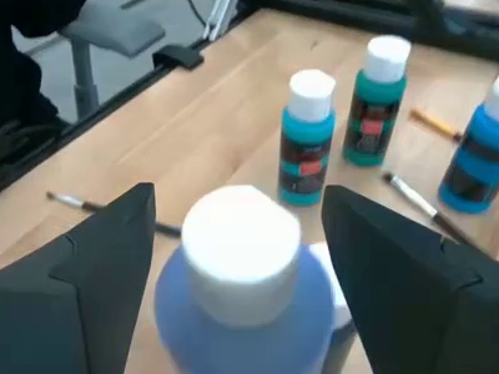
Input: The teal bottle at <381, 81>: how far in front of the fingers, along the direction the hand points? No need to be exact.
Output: Roughly 18 centimeters.
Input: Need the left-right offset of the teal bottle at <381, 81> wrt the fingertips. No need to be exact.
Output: Estimate: 11 centimeters right.
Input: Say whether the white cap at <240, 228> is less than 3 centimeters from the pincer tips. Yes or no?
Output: yes
